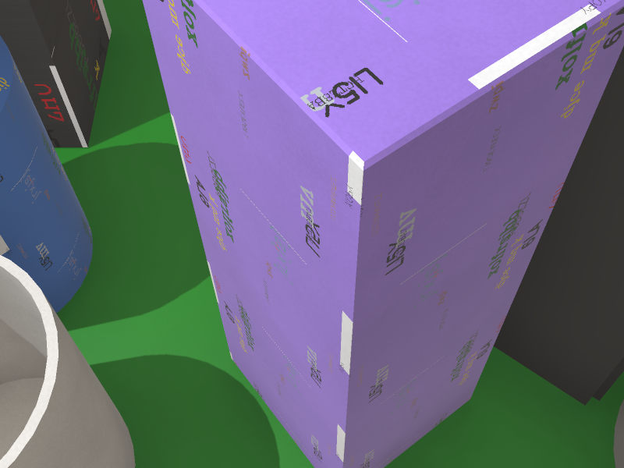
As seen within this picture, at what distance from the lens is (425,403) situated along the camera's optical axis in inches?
10.48

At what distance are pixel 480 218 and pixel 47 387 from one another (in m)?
0.122

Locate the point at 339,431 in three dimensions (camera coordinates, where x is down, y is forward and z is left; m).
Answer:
(0.057, 0.231, -0.008)

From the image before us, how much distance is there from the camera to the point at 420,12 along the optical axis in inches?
5.42

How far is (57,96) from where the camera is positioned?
0.352 m

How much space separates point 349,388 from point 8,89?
148 mm

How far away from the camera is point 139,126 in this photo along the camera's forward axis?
0.391 m

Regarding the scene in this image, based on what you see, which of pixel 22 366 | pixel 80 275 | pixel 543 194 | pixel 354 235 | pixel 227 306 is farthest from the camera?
pixel 80 275

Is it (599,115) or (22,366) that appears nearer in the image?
(599,115)

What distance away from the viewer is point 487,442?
305mm

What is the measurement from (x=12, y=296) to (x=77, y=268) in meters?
0.079

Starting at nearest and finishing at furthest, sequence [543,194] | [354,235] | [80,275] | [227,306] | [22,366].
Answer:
[354,235], [543,194], [227,306], [22,366], [80,275]

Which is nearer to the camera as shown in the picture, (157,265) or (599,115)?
(599,115)

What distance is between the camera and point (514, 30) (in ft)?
0.444

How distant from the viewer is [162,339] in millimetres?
329

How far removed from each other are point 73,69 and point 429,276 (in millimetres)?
244

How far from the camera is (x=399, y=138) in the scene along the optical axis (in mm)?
123

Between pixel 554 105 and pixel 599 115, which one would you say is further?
pixel 599 115

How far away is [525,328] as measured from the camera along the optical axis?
0.300 metres

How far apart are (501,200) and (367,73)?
5.5 centimetres

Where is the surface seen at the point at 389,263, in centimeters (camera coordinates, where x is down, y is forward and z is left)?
(0.6, 15.5, -1.5)

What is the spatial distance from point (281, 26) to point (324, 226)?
37 mm

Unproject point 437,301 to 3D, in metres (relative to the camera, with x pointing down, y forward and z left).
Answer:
(0.016, 0.193, -0.031)
